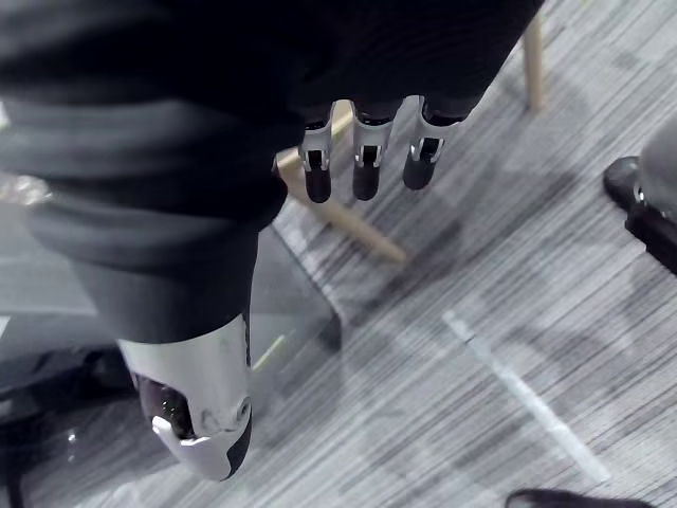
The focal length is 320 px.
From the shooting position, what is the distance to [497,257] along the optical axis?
21.68 inches

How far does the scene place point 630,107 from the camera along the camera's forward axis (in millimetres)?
489

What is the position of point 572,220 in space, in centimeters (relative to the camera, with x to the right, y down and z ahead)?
(38.8, -7.3, 50.8)

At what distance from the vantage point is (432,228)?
61.1 cm

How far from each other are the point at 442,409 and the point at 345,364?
0.20 meters

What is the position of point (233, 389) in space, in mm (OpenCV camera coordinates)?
(-33, 42, 108)

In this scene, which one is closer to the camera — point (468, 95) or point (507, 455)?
point (468, 95)

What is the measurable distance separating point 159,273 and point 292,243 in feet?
2.28

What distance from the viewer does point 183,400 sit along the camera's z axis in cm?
9.5

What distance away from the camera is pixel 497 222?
0.56 metres

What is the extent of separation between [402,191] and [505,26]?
0.60m

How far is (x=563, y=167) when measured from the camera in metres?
0.52

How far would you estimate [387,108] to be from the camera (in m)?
0.12

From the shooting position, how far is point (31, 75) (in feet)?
0.13

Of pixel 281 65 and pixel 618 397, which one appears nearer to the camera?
pixel 281 65

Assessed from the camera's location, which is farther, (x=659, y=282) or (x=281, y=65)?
(x=659, y=282)

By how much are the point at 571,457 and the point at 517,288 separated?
0.860 feet

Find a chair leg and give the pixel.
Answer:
(345, 216)
